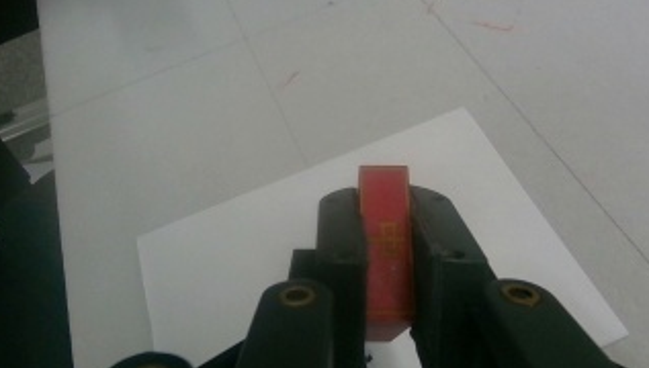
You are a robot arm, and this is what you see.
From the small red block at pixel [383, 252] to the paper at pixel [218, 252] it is 100 mm.
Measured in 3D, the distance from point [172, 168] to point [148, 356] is 147 mm.
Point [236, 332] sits 157 mm from the camera.
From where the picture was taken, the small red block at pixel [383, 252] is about 91 mm away.
